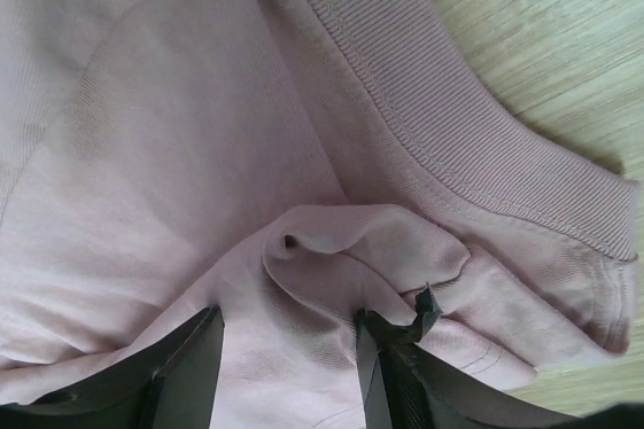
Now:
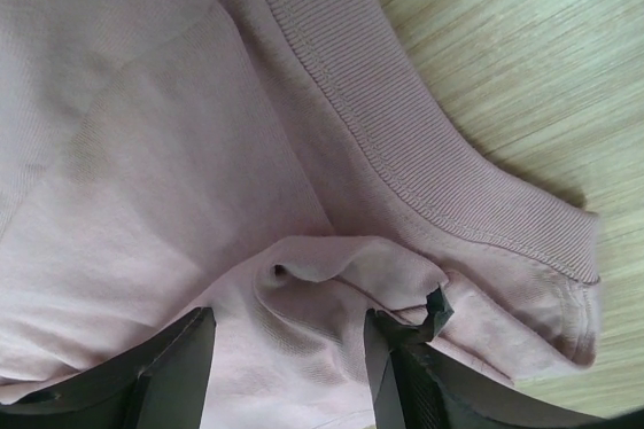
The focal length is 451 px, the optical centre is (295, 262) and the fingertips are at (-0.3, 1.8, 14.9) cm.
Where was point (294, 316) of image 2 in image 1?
[304, 292]
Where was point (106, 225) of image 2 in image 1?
[110, 196]
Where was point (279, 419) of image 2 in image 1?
[288, 407]
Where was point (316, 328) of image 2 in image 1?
[327, 306]
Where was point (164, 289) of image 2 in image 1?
[170, 266]
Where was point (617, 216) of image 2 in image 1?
out of view
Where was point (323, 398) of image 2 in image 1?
[333, 385]
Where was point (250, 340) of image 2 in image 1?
[258, 320]
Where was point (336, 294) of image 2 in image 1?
[348, 270]
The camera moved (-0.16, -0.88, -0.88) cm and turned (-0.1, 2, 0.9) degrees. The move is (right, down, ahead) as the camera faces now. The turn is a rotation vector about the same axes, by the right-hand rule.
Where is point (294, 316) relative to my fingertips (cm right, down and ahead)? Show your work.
Match in image 1: (304, 292)
Lens distortion: small
Without the rotation = (304, 292) rotated by (0.1, -2, -0.9) degrees = (289, 291)
Parallax in y = 291 - 316 = -25 px
Pixels from centre = 291 - 262 = 29 px
Depth = (focal length * move down - pixels from centre * move ahead) / parallax = (451 * (-0.88) - 29 * (-0.88)) / (-25) = (-396.88 - (-25.52)) / (-25) = -371.36 / (-25) = 14.9 cm
Right of the camera = (x - centre x) * depth / focal length = (294 - 295) * 14.9 / 451 = 0.0 cm
Down from the camera = (y - centre y) * depth / focal length = (316 - 262) * 14.9 / 451 = 1.8 cm
Offset = (right, down, depth) - fingertips = (0.0, 1.8, 14.9) - (-0.3, 1.8, 14.9) = (0.3, 0.0, 0.0) cm
Between the fingers? yes
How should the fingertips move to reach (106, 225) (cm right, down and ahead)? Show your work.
Match in image 1: (110, 196)
Lens distortion: small
Without the rotation = (110, 196) rotated by (0.1, -2, -0.9) degrees = (90, 197)
Parallax in y = 197 - 225 = -28 px
Pixels from centre = 197 - 262 = -65 px
Depth = (focal length * move down - pixels from centre * move ahead) / parallax = (451 * (-0.88) - (-65) * (-0.88)) / (-28) = (-396.88 - 57.2) / (-28) = -454.08 / (-28) = 16.2 cm
Right of the camera = (x - centre x) * depth / focal length = (106 - 295) * 16.2 / 451 = -6.8 cm
Down from the camera = (y - centre y) * depth / focal length = (225 - 262) * 16.2 / 451 = -1.3 cm
Offset = (right, down, depth) - fingertips = (-6.8, -1.3, 16.2) - (-0.3, 1.8, 14.9) = (-6.5, -3.1, 1.3) cm
Between the fingers? no
